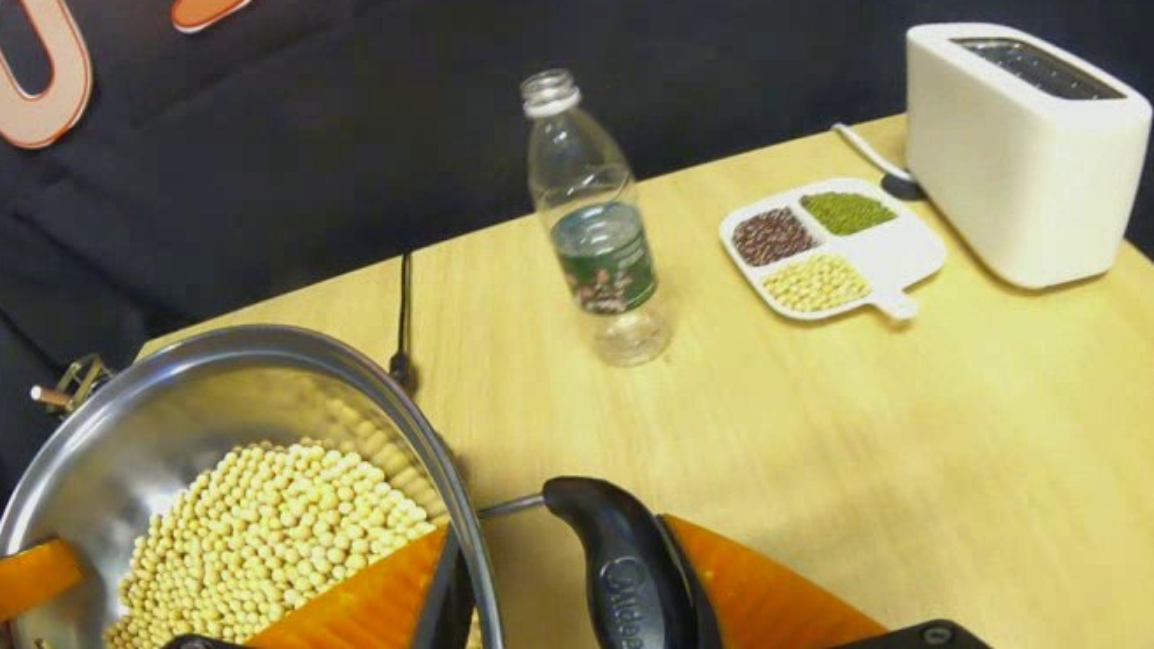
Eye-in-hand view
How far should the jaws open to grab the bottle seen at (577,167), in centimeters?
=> around 5cm
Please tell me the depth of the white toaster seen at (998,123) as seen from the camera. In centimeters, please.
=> around 26cm
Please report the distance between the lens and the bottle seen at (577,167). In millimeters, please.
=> around 289mm
